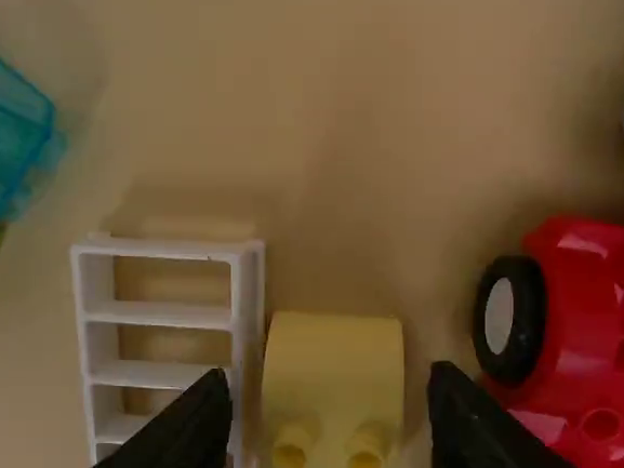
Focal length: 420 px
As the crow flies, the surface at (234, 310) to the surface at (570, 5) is 99 mm.
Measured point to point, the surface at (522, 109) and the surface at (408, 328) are 59 mm apart.
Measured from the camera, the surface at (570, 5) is 87 mm away.
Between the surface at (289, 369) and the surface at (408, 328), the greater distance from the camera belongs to the surface at (408, 328).
